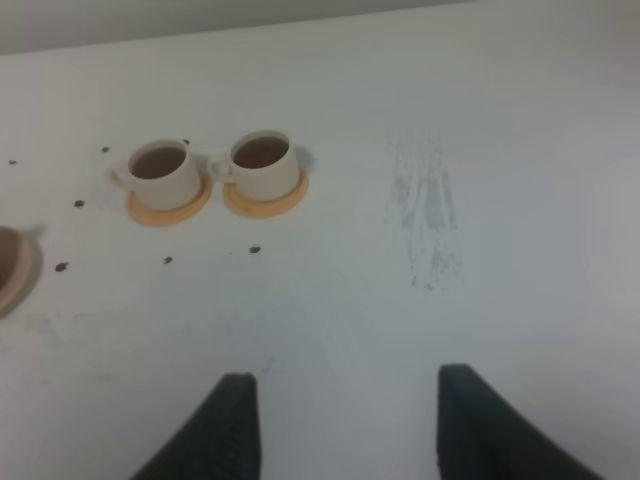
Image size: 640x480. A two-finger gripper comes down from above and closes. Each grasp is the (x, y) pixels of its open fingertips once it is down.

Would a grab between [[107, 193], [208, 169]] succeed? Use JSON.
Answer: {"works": true}

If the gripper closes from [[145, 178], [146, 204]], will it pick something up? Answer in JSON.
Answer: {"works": false, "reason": "too_narrow"}

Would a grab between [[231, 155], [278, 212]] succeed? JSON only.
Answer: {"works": true}

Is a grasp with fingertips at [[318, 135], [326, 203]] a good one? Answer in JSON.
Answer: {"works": false, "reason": "misses"}

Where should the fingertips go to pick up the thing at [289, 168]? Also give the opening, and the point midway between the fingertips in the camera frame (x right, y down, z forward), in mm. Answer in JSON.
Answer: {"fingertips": [[217, 193], [299, 150]], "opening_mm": 82, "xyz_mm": [-50, -62, 516]}

